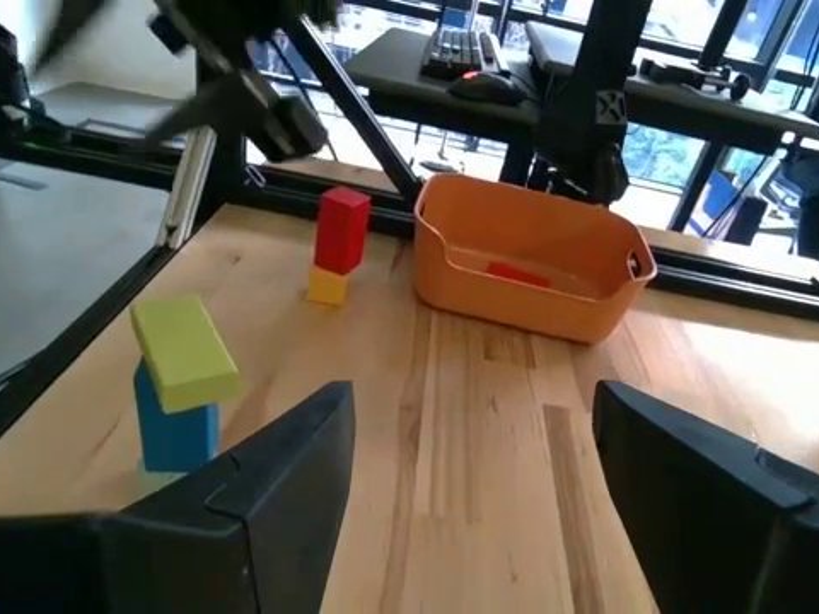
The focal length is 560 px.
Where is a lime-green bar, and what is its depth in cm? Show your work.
Position in the image: (188, 360)
Endpoints: (147, 363), (219, 337)
Apparent size = √((219 − 147)² + (363 − 337)²) = 77 px
Real size ≈ 3.0 cm
Distance = focal length × real size ÷ apparent size = 560 × 3.0 ÷ 77 = 21.8 cm
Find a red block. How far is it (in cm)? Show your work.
Position in the image: (343, 203)
Endpoints: (334, 271), (347, 189)
Apparent size = √((347 − 334)² + (271 − 189)²) = 83 px
Real size ≈ 6.6 cm
Distance = focal length × real size ÷ apparent size = 560 × 6.6 ÷ 83 = 44.5 cm
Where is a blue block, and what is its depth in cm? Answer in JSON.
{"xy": [181, 435], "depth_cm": 25.1}
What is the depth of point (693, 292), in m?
0.606
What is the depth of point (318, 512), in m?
0.082
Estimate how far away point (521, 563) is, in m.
0.298
